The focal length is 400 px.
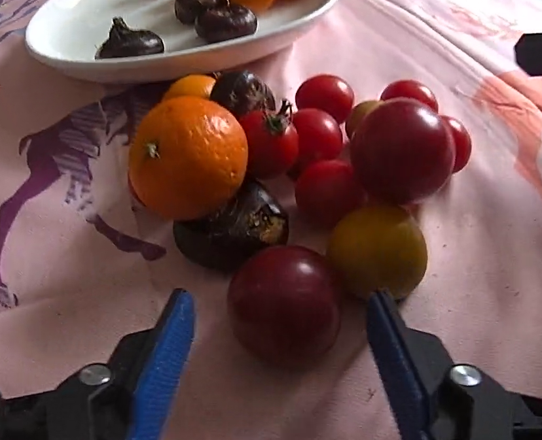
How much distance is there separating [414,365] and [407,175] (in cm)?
7.4

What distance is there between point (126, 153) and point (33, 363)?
0.390 feet

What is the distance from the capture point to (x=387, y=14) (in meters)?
0.292

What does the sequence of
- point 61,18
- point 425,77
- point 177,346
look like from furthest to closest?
point 61,18
point 425,77
point 177,346

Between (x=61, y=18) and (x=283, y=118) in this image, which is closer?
(x=283, y=118)

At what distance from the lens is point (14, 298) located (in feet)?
0.514

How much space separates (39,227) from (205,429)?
12.9 centimetres

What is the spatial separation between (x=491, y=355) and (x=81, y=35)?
35.0 centimetres

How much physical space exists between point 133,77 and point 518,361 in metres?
0.238

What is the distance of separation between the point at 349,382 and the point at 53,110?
0.796ft

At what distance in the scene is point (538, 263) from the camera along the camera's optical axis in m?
0.149

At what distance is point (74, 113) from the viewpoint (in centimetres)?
23.4

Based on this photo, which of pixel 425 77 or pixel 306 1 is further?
pixel 306 1

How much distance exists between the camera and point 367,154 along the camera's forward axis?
13.8 cm

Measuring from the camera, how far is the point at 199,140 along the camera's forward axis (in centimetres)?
13.0

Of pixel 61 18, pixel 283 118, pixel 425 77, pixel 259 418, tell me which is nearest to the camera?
pixel 259 418

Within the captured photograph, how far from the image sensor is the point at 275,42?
0.224m

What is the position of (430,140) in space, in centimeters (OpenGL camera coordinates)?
(5.5, 2.7, -12.9)

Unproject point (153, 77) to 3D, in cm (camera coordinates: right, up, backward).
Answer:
(-6.8, 8.2, -21.6)

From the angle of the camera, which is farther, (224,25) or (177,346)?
(224,25)

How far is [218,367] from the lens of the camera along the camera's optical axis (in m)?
0.139

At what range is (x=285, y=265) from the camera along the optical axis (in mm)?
127

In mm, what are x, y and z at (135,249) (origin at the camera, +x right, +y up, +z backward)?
(-60, -13, -172)
